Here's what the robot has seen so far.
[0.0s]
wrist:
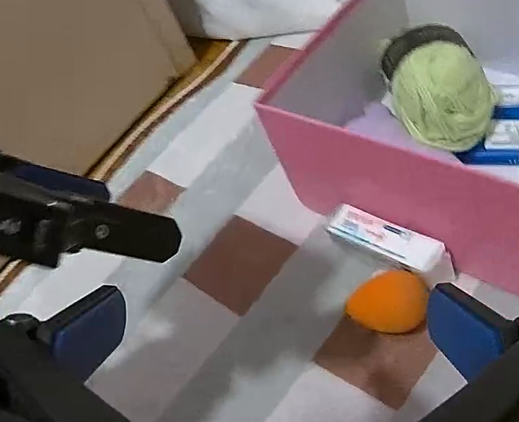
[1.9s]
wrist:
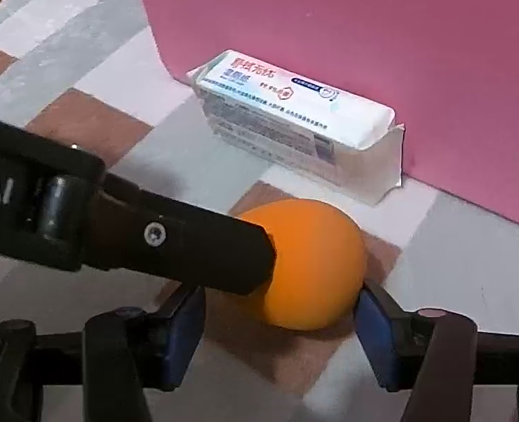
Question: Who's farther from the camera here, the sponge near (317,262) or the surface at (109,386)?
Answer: The sponge near (317,262)

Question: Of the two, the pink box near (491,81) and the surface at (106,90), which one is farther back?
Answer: The surface at (106,90)

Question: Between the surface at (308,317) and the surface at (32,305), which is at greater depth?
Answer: The surface at (32,305)

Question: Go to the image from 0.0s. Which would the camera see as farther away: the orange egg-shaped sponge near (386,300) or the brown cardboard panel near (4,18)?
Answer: The brown cardboard panel

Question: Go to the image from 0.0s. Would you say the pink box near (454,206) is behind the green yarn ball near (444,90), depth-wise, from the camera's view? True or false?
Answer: False

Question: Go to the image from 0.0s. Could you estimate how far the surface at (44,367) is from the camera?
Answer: 7.3 cm

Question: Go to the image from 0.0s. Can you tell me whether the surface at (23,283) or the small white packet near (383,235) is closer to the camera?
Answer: The small white packet near (383,235)

